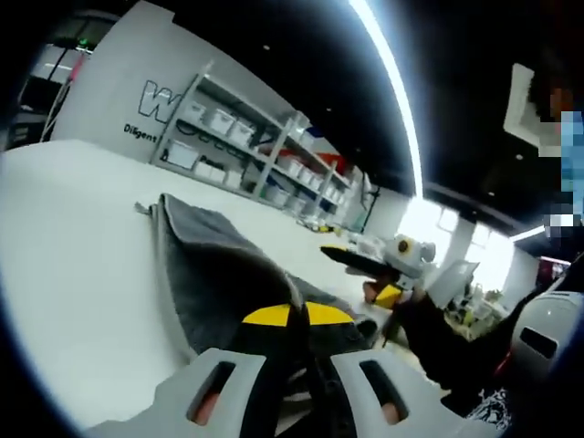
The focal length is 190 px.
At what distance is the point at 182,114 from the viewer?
1719 millimetres

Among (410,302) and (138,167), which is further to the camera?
(138,167)

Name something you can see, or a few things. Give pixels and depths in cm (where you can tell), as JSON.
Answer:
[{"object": "grey towel", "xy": [205, 265], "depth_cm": 18.4}, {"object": "white table", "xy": [73, 274]}]

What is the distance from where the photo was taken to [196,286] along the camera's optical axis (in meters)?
0.15

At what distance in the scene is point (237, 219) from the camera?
58.1cm

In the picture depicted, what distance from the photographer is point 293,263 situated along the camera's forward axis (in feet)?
1.35

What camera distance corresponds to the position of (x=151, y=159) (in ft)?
6.46

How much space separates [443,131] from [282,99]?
2.95m

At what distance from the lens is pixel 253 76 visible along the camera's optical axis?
2528 mm

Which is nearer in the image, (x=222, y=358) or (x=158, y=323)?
(x=222, y=358)

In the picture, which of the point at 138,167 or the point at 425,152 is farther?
the point at 425,152

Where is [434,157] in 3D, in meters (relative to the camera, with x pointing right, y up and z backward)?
(2.881, 1.260, -3.115)

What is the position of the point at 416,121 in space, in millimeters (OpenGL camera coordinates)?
(2028, 1617, -2494)

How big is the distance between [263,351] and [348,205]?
5.50m

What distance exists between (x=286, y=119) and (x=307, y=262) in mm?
2976

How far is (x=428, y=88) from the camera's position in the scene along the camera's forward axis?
5.481 feet

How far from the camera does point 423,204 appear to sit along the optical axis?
484.4 centimetres

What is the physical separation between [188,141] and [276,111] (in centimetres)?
170.2
